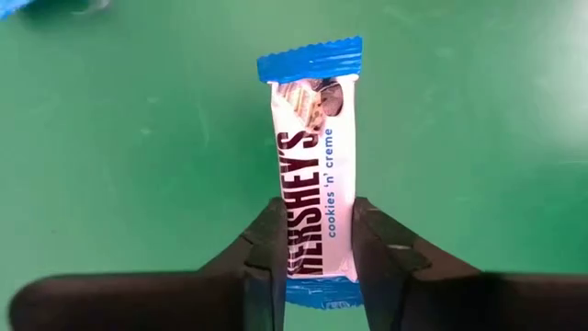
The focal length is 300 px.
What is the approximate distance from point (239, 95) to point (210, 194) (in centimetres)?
5.3

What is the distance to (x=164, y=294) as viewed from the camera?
0.034 meters

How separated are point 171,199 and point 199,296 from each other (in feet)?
0.415

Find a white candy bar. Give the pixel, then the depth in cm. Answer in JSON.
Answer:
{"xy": [314, 175], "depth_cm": 9.6}

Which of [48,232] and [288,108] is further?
[48,232]

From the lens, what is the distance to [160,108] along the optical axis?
0.143 m

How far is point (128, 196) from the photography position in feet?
0.477

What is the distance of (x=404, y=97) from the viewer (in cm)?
17.1

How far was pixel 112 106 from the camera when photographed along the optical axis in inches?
5.46

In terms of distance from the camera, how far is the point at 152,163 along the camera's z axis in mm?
146

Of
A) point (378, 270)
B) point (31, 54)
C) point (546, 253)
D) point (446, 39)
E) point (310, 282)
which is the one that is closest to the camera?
point (378, 270)

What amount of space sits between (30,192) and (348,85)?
0.491 feet

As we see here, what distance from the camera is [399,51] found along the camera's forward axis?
166 mm

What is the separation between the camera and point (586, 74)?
0.198 metres

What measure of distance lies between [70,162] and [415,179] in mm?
184

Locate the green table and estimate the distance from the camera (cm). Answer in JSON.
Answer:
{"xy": [139, 138], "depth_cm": 14.3}

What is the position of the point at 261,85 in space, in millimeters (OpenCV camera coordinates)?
(-16, -39, 152)

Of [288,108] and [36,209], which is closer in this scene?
[288,108]

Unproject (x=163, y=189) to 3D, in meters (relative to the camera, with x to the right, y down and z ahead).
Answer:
(-0.064, 0.013, 0.149)
